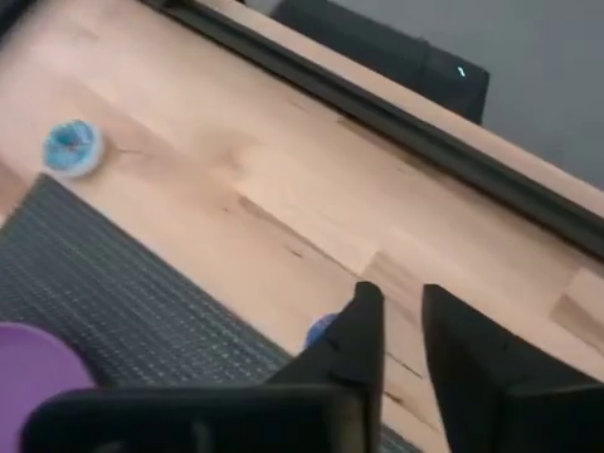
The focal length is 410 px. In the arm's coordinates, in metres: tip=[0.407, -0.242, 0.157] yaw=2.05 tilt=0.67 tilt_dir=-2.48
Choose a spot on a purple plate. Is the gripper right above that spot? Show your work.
Purple plate: pixel (19, 365)
Spot straight below the gripper: (417, 334)
Offset right in the image ≈ -0.281 m
Offset up in the image ≈ -0.020 m
Image right, in the arm's axes = (cos(yaw), sin(yaw)) = (cos(2.05), sin(2.05)) = (-0.461, 0.887)
Image up, in the arm's axes = (-sin(yaw), cos(yaw)) = (-0.887, -0.461)
Move = offset right * image right + offset up * image up = -0.281 * (-0.461, 0.887) + (-0.020) * (-0.887, -0.461) = (0.147, -0.240) m
New position = tip + move = (0.407, -0.242) + (0.147, -0.240) = (0.554, -0.482) m
Length of the move = sqrt(0.147^2 + (-0.240)^2) = 0.281 m
Lined up (within 0.02 m)? 0.281 >= 0.02, so no
